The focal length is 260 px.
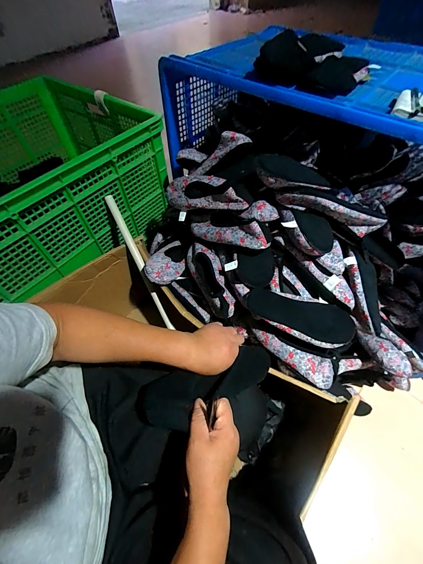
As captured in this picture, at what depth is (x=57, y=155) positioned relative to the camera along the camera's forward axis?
1.161m

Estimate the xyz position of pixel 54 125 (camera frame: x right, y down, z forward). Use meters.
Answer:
(-0.671, -0.669, 1.105)

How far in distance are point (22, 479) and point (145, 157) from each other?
31.67 inches

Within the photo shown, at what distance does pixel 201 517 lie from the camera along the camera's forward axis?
0.300 meters

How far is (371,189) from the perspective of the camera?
810mm

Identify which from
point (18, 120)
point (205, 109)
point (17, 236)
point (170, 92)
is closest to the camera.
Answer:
point (17, 236)

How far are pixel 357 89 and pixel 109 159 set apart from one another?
0.656m

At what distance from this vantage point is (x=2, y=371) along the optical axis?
277 mm

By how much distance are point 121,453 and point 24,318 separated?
257 millimetres

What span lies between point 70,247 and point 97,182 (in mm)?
205

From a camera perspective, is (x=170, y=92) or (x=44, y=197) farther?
(x=170, y=92)

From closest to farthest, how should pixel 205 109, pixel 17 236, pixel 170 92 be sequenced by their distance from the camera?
1. pixel 17 236
2. pixel 170 92
3. pixel 205 109

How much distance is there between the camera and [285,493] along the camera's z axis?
0.485m

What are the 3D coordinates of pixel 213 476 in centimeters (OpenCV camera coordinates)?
(0.3, 23.8, 31.7)

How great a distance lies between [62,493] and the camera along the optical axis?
27.9 cm

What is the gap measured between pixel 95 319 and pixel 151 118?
643 mm

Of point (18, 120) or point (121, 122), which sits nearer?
point (121, 122)

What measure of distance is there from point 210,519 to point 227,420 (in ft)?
0.337

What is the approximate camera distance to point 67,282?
73.5 cm

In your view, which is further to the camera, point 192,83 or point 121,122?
point 121,122

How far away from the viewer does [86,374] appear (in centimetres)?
47.1

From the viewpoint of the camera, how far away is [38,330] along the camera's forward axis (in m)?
0.330

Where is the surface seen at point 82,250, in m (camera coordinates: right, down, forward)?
(-0.398, -0.098, 0.798)
